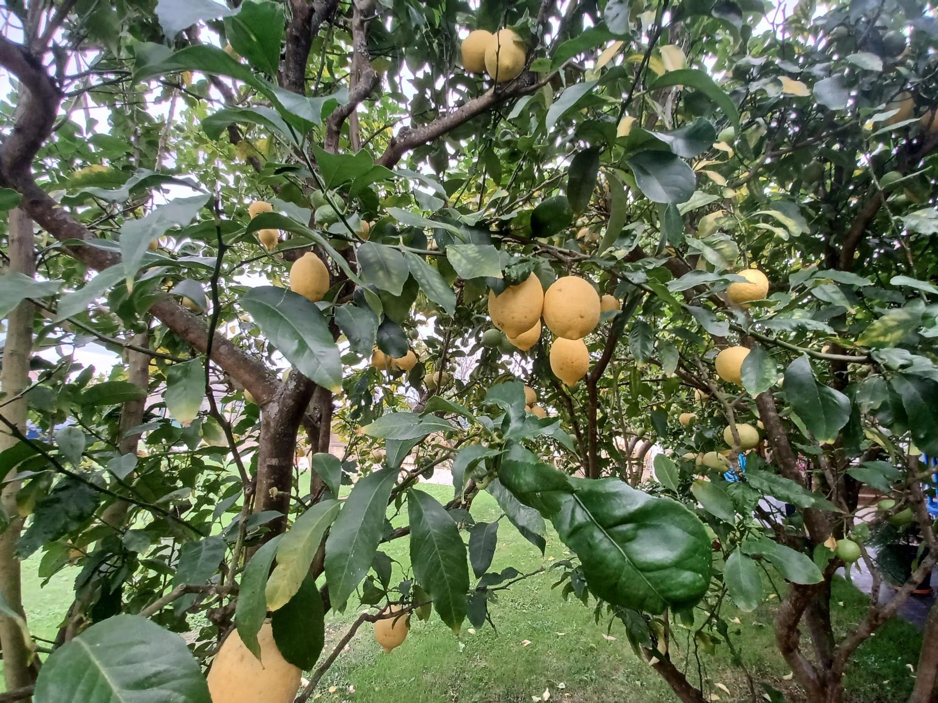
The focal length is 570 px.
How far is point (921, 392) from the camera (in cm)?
63.8
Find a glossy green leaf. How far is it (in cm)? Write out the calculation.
Location: (619, 535)
Opposite edges: (503, 462), (705, 589)
Span in pixels = √((705 - 503)² + (589 - 462)²) = 239 px
Physical span ≈ 15.3 cm
Distance = focal length × physical span / span in pixels = 570 × 15.3 / 239 = 36.5 cm
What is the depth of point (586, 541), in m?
0.372
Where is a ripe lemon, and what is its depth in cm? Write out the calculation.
Location: (517, 306)
Opposite edges: (496, 326), (539, 285)
Span in pixels = √((539 - 496)² + (326 - 285)²) = 59 px
Physical span ≈ 6.5 cm
Distance = focal length × physical span / span in pixels = 570 × 6.5 / 59 = 62.8 cm
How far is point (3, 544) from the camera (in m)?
0.678
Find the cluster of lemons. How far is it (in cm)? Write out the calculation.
Location: (558, 317)
Opposite edges: (488, 295), (589, 332)
Span in pixels = √((589 - 488)² + (332 - 295)²) = 108 px
Physical span ≈ 12.1 cm
Distance = focal length × physical span / span in pixels = 570 × 12.1 / 108 = 63.9 cm
